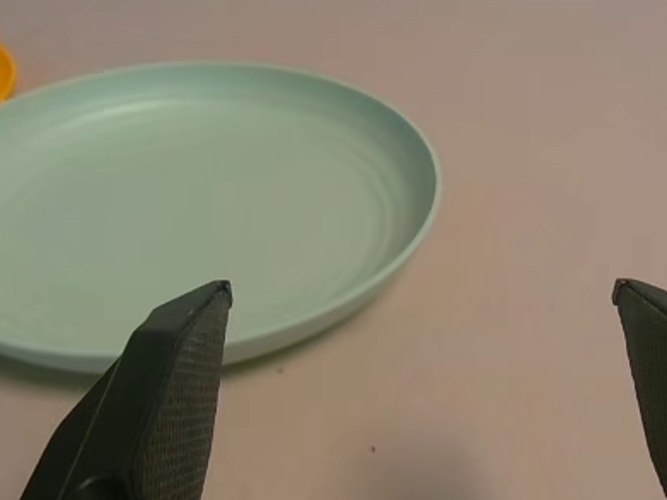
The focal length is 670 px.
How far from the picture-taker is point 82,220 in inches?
9.99

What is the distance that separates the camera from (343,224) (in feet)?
0.827

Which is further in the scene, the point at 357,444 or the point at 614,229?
the point at 614,229

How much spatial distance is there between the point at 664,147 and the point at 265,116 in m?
0.186

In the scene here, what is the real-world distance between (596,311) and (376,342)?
0.078 metres

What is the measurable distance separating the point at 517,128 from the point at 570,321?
123 millimetres

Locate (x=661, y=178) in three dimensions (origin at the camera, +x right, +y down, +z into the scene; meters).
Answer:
(0.142, -0.031, 0.284)

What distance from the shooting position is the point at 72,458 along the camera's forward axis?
81 millimetres

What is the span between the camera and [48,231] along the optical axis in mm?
248

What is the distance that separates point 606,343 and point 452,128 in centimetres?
13.7

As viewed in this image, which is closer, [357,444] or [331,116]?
[357,444]

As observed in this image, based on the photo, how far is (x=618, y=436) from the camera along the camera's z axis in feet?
0.631

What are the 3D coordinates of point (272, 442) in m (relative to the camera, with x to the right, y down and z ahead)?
(-0.017, 0.054, 0.188)

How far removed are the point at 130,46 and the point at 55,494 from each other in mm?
341

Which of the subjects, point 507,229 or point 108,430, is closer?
point 108,430

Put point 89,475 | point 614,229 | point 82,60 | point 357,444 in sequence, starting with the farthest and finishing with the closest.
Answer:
point 82,60
point 614,229
point 357,444
point 89,475

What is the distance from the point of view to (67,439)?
3.30 inches

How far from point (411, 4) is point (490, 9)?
0.050 meters

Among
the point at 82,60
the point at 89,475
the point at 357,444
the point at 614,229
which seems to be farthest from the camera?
the point at 82,60

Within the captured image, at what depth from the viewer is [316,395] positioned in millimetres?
201

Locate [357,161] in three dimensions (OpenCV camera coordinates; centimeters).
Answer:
(1.0, -3.7, 28.2)

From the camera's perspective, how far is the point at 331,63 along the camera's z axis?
0.366 m

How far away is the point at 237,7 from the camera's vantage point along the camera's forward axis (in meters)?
0.425
